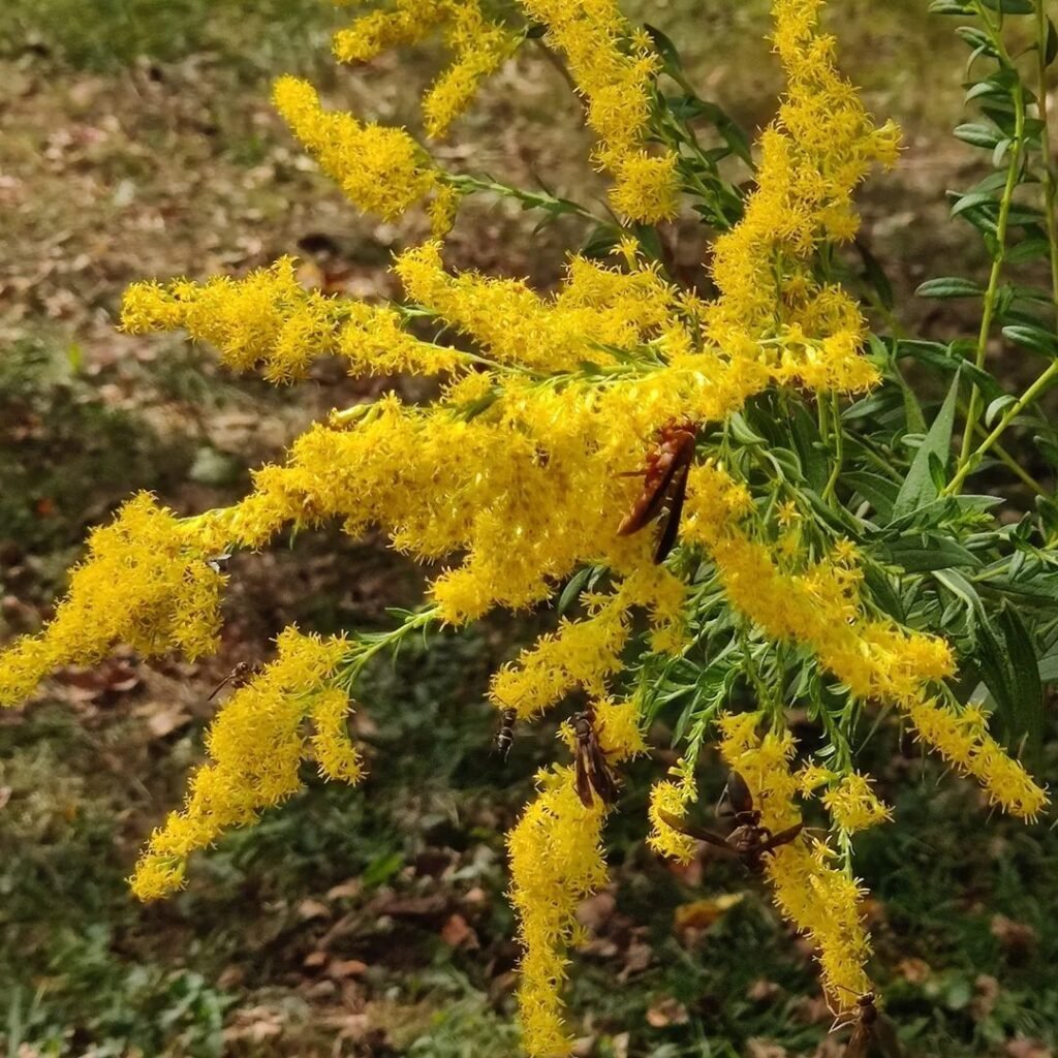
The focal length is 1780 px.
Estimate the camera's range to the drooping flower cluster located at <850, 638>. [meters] 0.278 meters
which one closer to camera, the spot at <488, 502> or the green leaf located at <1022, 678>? the spot at <488, 502>
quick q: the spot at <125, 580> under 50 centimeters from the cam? yes
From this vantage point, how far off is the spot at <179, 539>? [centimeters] 30.5 centimeters
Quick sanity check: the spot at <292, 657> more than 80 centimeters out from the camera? no
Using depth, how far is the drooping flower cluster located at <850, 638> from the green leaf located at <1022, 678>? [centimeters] 8.7 centimeters
